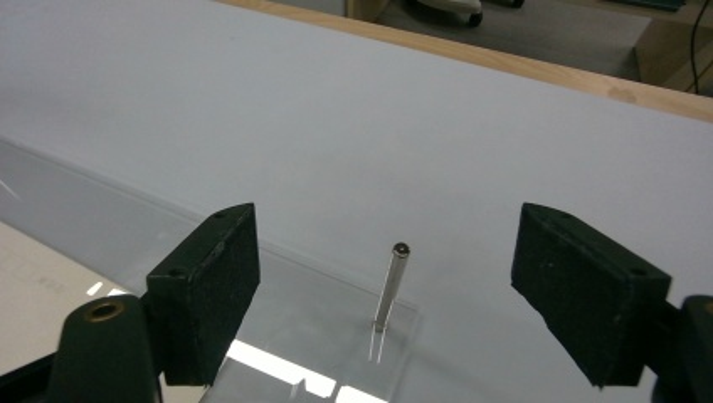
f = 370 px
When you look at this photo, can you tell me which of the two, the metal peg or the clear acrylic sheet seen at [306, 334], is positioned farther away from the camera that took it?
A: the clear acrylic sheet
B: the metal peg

A

